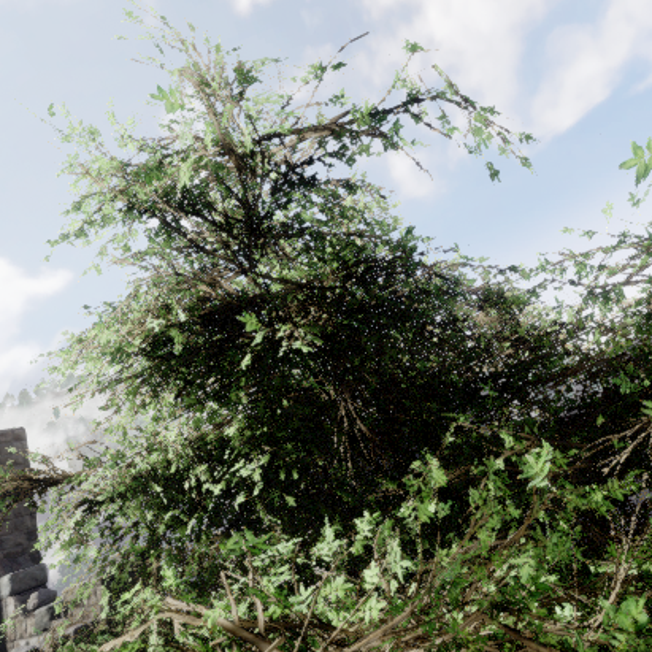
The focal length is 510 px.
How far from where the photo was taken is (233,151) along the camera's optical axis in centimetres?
287

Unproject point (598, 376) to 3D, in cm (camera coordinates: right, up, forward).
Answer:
(476, -84, 863)

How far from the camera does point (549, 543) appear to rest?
213 cm

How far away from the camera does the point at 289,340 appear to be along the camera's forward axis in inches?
146

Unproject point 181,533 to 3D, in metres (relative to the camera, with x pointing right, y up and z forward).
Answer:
(-1.20, -1.73, 4.67)

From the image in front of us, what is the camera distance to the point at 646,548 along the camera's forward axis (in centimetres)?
200

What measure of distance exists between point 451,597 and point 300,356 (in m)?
2.85

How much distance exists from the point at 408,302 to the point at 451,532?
6.65 ft

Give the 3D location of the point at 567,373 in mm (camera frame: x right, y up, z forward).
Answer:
(1599, -297, 3287)

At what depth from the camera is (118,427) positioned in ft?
13.4

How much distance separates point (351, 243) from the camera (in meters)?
3.31

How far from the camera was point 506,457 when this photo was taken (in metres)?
3.06

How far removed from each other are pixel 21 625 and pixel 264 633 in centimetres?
1411

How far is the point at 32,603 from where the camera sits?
13122mm

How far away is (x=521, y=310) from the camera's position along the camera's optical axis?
9886 mm

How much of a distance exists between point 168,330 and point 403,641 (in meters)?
2.55
